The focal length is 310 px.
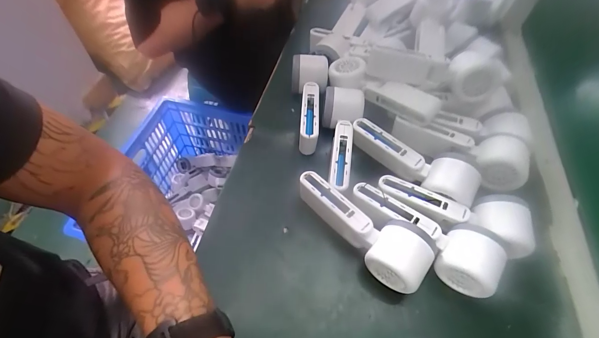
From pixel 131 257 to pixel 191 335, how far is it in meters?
0.090

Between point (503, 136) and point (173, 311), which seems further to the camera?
point (503, 136)

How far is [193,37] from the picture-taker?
61.6cm

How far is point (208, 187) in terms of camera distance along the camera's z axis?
0.981 m

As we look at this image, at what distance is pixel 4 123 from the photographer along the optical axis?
0.237m

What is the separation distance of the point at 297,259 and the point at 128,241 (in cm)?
17.2

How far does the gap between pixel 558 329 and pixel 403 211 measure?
18.1cm

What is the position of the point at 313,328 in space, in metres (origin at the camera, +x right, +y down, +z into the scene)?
(0.014, 0.160, 0.309)

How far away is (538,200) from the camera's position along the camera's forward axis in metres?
0.367

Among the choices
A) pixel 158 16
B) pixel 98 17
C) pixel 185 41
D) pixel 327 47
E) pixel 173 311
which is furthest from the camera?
pixel 98 17

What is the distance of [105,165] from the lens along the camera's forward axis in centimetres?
30.1

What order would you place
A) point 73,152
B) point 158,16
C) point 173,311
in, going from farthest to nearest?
point 158,16 > point 73,152 > point 173,311

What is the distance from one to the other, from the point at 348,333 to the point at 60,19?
1.383 m

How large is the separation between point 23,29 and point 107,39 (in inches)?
10.21

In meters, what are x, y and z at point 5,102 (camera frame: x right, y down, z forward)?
(-0.228, -0.051, 0.238)

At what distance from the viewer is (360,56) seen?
1.470 feet

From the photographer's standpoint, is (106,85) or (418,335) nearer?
(418,335)

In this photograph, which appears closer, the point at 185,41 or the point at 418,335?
the point at 418,335

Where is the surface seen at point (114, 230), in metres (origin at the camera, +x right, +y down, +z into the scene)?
(-0.169, 0.056, 0.282)

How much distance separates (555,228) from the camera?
36.0cm

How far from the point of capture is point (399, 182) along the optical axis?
36.2cm

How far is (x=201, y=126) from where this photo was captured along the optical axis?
0.939 m

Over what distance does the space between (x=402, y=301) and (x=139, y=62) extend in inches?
51.45
